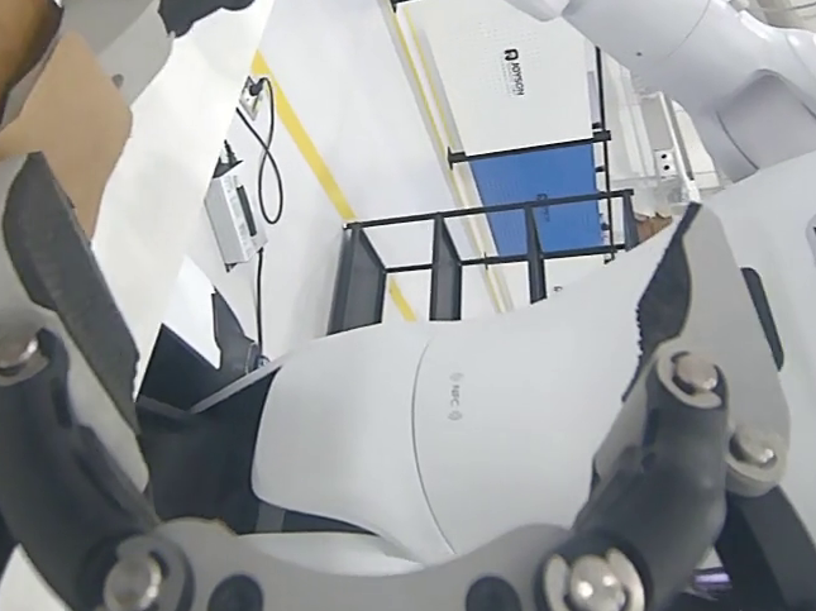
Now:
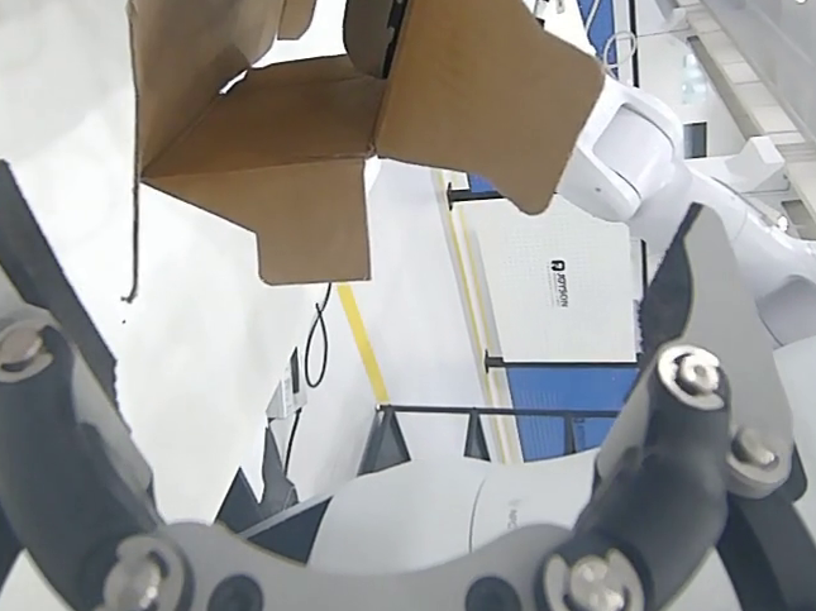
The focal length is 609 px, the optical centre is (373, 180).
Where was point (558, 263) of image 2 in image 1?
[511, 52]
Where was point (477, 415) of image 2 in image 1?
[442, 219]
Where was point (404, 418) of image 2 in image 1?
[372, 231]
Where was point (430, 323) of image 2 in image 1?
[386, 134]
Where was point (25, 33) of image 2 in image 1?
out of view
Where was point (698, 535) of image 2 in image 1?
on the gripper
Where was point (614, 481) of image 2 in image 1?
on the gripper
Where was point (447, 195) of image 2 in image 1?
out of view
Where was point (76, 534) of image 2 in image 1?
on the gripper
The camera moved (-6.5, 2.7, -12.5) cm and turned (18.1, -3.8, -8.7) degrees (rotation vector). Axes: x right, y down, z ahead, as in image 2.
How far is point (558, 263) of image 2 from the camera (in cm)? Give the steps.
Match in image 1: (511, 52)
Lens distortion: small
Without the rotation = (511, 52) rotated by (-18.1, 3.8, 8.7) degrees = (556, 271)
Disparity in y = 271 - 263 = 8 px, too small to triangulate
Depth by eye ≈ 382.4 cm
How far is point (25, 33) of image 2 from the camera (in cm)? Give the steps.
Match in image 1: out of view, so can't triangulate
Depth by eye ≈ 31.6 cm
